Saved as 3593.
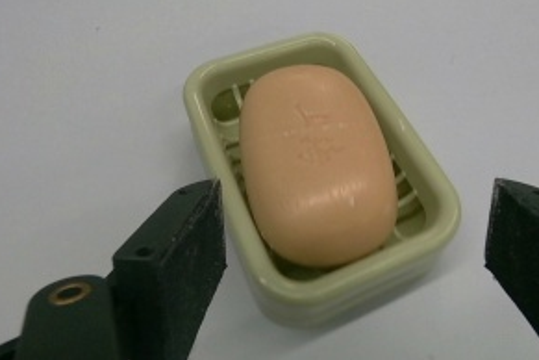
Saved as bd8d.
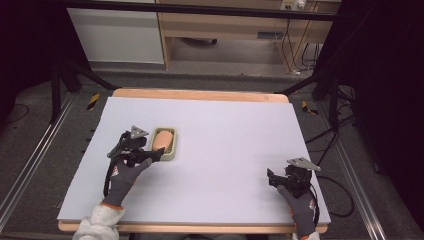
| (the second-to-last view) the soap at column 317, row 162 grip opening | 5.4 cm |
